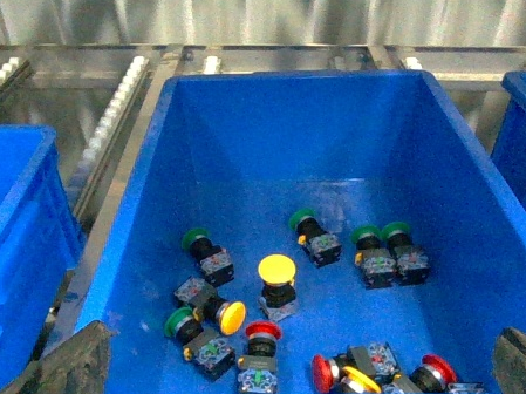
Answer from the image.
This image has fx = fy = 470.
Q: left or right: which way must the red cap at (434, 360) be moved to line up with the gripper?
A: left
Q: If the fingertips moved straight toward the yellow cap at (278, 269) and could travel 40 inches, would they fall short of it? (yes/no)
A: no
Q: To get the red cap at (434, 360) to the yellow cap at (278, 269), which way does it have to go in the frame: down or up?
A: up
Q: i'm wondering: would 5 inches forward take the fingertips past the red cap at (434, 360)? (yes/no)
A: no
